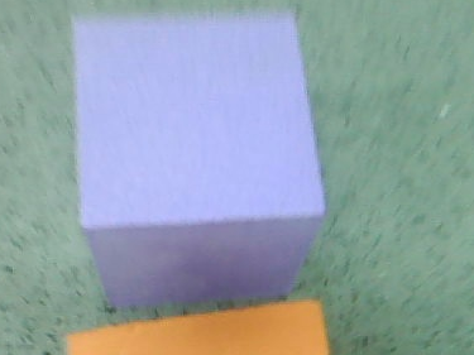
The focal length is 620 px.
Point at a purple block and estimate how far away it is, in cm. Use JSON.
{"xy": [201, 197], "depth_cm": 15.3}
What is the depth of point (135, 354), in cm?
14.0
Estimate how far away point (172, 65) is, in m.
0.166
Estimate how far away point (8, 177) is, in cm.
21.8
